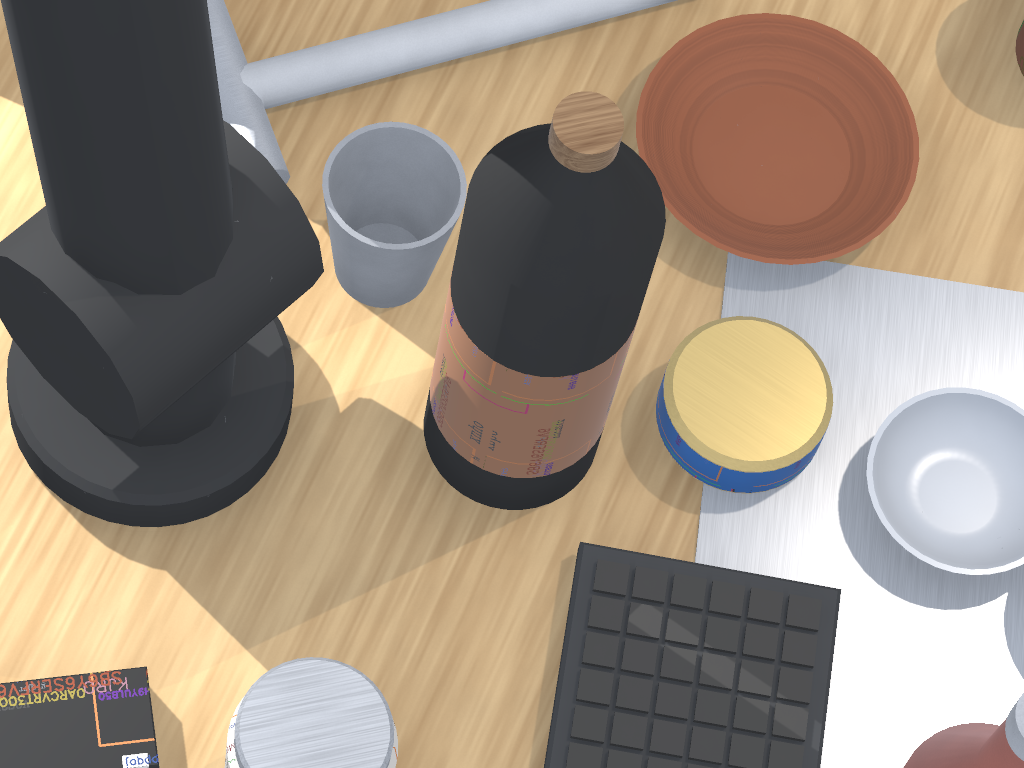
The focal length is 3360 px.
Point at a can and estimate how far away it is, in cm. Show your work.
Location: (744, 404)
Endpoints: (716, 488), (772, 321)
Size in the image = sqrt((772 - 716)**2 + (488 - 321)**2) = 176 px
Physical size ~ 8.9 cm
Depth = focal length * physical size / size in the image = 3360 * 8.9 / 176 = 169.9 cm
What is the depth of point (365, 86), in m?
1.751
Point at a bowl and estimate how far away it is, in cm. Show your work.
Location: (952, 480)
Endpoints: (945, 388), (945, 570)
Size in the image = 570 - 388 = 182 px
Physical size ~ 9.5 cm
Depth = focal length * physical size / size in the image = 3360 * 9.5 / 182 = 175.4 cm
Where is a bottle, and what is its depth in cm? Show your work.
Location: (542, 306)
Endpoints: (450, 281), (637, 318)
Size in the image = sqrt((637 - 450)**2 + (318 - 281)**2) = 191 px
Physical size ~ 8.6 cm
Depth = focal length * physical size / size in the image = 3360 * 8.6 / 191 = 151.3 cm
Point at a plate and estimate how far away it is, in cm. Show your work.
Location: (778, 138)
Endpoints: (645, 85), (910, 192)
Size in the image = sqrt((910 - 645)**2 + (192 - 85)**2) = 286 px
Physical size ~ 14.8 cm
Depth = focal length * physical size / size in the image = 3360 * 14.8 / 286 = 173.9 cm
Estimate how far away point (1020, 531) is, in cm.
167.0
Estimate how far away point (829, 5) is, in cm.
180.2
